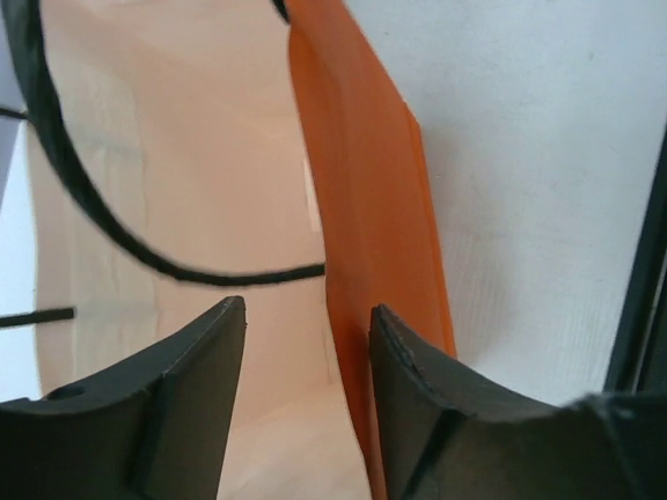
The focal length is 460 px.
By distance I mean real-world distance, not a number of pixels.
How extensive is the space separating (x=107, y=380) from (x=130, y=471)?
22 mm

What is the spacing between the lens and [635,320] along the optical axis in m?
0.323

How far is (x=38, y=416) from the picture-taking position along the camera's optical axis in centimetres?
4.3

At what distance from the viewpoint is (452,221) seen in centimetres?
37.5

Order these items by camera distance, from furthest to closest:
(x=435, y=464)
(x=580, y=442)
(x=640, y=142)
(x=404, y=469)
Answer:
(x=640, y=142) → (x=404, y=469) → (x=435, y=464) → (x=580, y=442)

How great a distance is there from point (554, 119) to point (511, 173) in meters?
0.050

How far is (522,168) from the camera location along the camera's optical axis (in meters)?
0.359

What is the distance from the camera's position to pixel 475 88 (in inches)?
14.89

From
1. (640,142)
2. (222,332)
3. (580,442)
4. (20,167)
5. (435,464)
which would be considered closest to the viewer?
(580,442)

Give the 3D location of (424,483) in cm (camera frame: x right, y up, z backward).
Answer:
(1.4, -3.7, -7.2)

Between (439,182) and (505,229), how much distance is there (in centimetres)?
6.6

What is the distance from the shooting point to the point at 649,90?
33.3cm

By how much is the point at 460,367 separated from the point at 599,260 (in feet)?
0.972

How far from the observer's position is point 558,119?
1.158ft

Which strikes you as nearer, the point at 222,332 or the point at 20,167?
the point at 222,332

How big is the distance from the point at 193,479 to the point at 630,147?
1.193ft

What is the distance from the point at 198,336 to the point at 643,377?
0.333 m

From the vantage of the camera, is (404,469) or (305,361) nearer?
(404,469)

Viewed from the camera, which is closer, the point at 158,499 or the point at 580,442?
the point at 580,442

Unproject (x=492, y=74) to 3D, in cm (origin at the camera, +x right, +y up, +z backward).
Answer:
(12.9, 14.2, -37.4)

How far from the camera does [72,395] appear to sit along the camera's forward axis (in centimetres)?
7.1

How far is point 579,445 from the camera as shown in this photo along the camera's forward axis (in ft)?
0.112

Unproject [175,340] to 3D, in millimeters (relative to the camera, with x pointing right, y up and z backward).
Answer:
(-36, -21, -103)
